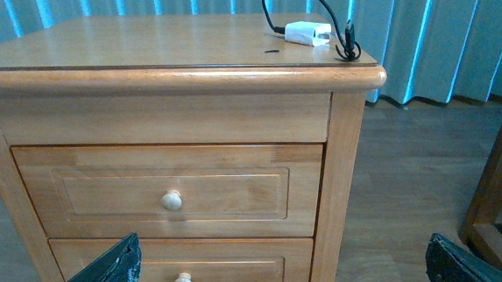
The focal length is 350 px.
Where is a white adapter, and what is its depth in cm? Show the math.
Pixel: (305, 32)
Edge pixels: (284, 31), (330, 36)
Size in pixels = √((330 - 284)² + (36 - 31)²) = 46 px
True size ≈ 6.0 cm
Depth = focal length × true size / size in pixels = 350 × 6.0 / 46 = 45.7 cm
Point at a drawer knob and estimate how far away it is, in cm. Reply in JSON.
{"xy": [171, 200], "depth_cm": 43.2}
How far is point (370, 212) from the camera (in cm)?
93.5
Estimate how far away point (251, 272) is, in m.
0.525
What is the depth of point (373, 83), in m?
0.357
